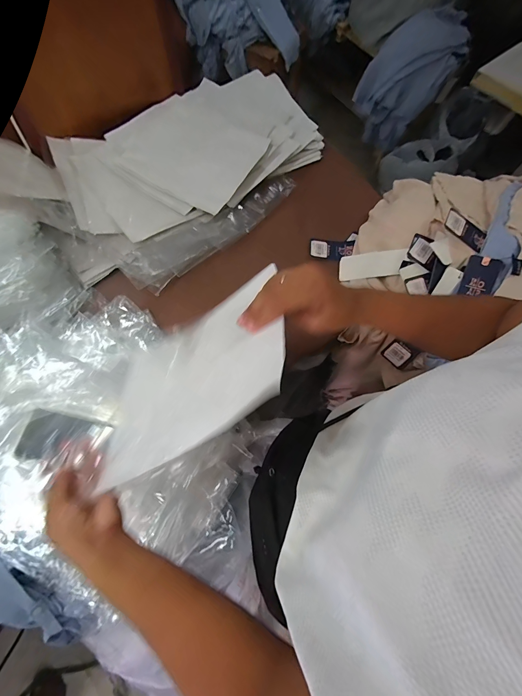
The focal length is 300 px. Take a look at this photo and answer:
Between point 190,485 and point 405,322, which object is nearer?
point 405,322

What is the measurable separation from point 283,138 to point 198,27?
135.3cm

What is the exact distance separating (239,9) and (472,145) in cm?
124.6

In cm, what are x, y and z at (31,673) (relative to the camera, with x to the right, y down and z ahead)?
(-91.0, 129.3, 119.6)

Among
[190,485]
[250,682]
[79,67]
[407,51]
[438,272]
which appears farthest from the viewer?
[407,51]

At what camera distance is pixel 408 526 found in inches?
7.14

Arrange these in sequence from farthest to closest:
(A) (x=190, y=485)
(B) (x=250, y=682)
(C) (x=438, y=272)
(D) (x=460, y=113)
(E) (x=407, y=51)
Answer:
1. (D) (x=460, y=113)
2. (E) (x=407, y=51)
3. (C) (x=438, y=272)
4. (A) (x=190, y=485)
5. (B) (x=250, y=682)

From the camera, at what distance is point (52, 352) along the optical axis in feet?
1.516

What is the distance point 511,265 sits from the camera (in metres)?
0.477

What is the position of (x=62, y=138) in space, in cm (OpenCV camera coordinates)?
(-41.3, -43.5, 62.5)

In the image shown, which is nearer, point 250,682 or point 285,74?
point 250,682

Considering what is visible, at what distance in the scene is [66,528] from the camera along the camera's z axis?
0.307m

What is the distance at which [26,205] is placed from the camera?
18.22 inches

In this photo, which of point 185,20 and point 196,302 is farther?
point 185,20

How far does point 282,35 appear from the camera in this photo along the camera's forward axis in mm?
1427

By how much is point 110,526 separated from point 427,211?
68.3cm

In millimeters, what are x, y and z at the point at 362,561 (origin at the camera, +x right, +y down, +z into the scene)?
(62, 130, 184)

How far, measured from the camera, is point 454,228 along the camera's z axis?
19.39 inches

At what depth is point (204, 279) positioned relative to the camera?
0.634 metres

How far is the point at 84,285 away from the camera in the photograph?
54.2 centimetres

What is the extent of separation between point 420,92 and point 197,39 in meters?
1.087

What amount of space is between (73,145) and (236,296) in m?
0.551

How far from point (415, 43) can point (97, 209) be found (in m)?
1.583
